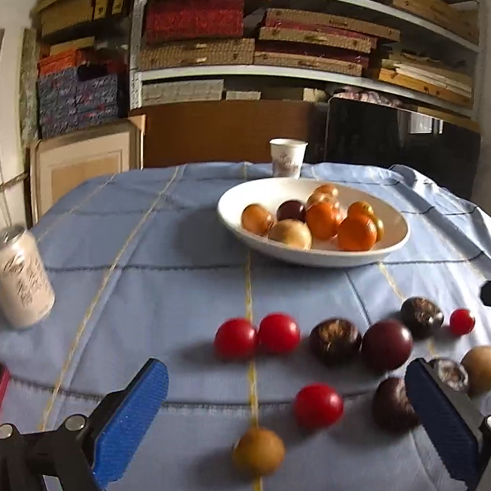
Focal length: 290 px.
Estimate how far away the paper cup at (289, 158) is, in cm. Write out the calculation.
True size ≈ 6.1 cm
Opposite edges: (271, 157), (303, 159)
Size in pixels = √((303 − 271)² + (159 − 157)²) = 32 px
Depth = focal length × true size ÷ size in pixels = 290 × 6.1 ÷ 32 = 55.3 cm
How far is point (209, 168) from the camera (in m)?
0.605
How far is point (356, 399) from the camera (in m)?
0.191
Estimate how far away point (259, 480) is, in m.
0.137
